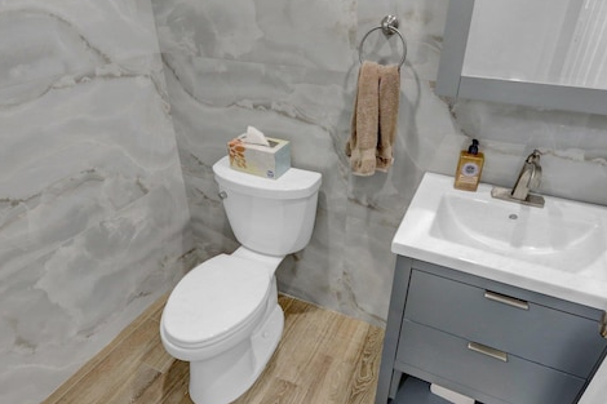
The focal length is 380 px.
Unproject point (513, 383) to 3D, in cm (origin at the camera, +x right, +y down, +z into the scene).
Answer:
(60, 52, 109)

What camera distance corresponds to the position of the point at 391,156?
1.30 m

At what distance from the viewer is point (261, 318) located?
1450mm

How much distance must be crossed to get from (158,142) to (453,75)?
49.4 inches

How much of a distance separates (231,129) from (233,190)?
0.29 meters

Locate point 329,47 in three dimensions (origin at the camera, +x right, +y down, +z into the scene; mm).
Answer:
(92, -529, 1291)

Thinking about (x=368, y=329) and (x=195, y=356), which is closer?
(x=195, y=356)

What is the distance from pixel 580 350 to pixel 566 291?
19 cm

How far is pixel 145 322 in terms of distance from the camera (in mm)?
1854

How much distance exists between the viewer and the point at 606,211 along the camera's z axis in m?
1.13

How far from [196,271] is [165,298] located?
621 mm

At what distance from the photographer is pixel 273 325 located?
1738 millimetres

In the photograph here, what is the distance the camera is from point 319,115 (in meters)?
1.42

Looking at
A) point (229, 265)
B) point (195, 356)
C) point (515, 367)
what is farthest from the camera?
point (229, 265)

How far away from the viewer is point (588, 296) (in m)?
0.85

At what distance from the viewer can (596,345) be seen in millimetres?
908

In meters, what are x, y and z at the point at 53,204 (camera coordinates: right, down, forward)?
(-0.86, 0.01, 1.35)

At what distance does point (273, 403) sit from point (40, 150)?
1219 mm

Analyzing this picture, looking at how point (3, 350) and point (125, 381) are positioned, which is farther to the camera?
point (125, 381)

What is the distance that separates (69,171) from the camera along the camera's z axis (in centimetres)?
137

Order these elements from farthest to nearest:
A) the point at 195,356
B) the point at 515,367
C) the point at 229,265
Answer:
the point at 229,265, the point at 195,356, the point at 515,367

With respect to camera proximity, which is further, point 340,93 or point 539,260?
point 340,93

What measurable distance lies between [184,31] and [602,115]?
4.76 ft
